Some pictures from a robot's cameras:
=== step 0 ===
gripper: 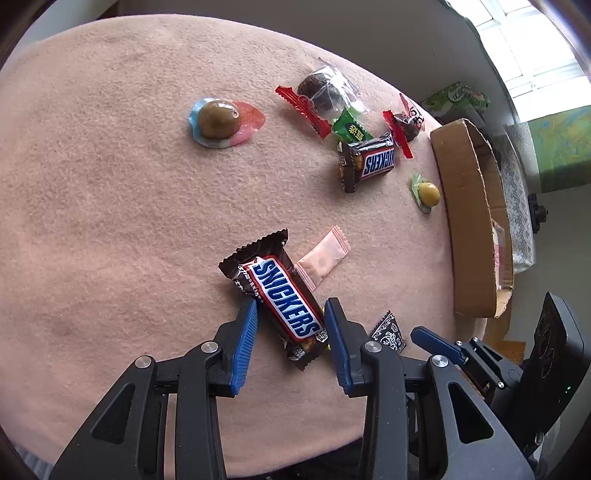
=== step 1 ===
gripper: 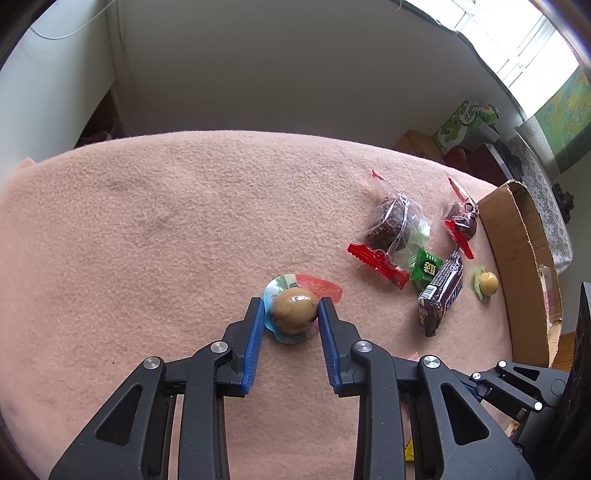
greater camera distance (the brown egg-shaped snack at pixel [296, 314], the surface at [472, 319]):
the surface at [472, 319]
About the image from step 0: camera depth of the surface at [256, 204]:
14.0 centimetres
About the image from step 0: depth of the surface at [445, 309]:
22.6 centimetres
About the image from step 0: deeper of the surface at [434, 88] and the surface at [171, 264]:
the surface at [434, 88]
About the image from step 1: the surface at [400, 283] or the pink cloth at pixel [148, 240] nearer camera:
the pink cloth at pixel [148, 240]
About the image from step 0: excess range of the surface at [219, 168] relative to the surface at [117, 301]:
3.4 centimetres
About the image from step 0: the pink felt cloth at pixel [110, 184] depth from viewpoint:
10.0 centimetres
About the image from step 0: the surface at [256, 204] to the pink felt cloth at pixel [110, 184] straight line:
9.5 centimetres
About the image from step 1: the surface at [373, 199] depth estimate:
17.9 centimetres
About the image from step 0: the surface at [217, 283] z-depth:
12.4 centimetres
